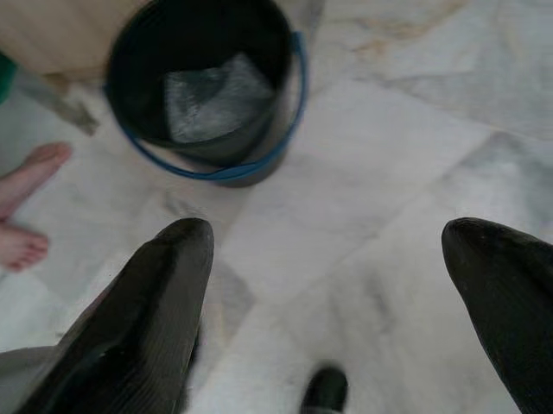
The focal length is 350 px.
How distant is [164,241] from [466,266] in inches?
2.96

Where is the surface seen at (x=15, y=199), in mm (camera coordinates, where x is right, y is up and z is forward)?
(-595, 6, 800)

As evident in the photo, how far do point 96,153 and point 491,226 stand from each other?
2.888 ft

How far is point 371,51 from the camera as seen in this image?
0.751 m

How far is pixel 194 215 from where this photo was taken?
724mm

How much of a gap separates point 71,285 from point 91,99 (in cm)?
44.1

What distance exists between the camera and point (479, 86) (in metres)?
0.698

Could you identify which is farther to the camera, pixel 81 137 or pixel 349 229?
pixel 81 137

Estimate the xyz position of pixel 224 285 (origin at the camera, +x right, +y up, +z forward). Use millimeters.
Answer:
(-98, -161, 681)

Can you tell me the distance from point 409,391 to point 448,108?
1.767 feet

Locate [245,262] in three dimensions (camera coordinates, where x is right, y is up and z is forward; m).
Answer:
(-0.056, -0.118, 0.685)

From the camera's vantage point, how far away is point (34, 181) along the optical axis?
0.812 m

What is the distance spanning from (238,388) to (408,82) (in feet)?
2.264

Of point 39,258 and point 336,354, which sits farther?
point 39,258

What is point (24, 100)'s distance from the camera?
0.883m

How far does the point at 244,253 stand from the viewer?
2.261ft

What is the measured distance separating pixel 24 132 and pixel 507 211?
1097 mm

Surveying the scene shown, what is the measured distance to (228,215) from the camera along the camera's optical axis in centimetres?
71.1

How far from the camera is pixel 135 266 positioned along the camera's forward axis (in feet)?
0.231

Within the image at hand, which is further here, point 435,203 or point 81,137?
point 81,137

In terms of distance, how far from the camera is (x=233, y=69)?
648 millimetres
